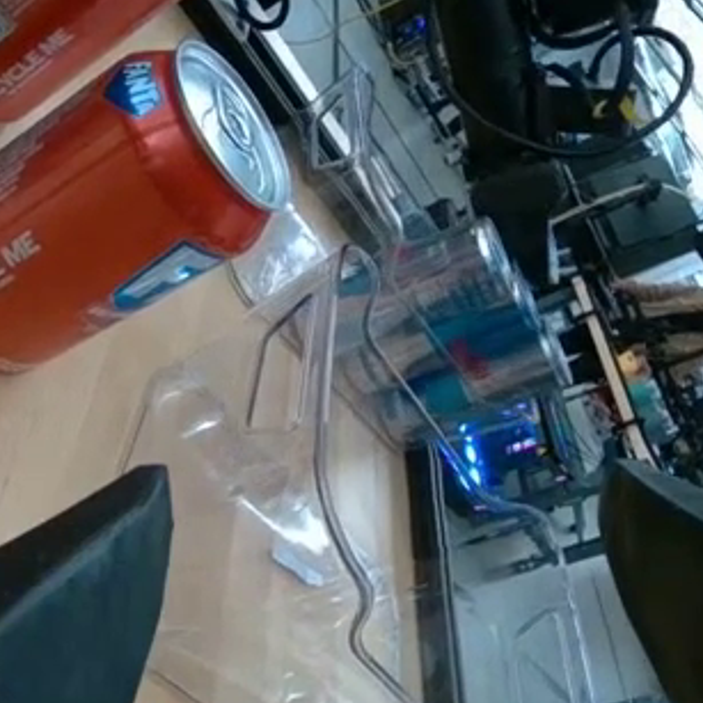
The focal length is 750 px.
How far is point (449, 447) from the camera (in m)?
0.578
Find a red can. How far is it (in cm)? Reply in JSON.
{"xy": [99, 193], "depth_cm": 20.3}
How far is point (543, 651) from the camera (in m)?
0.419
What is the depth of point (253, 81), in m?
0.597
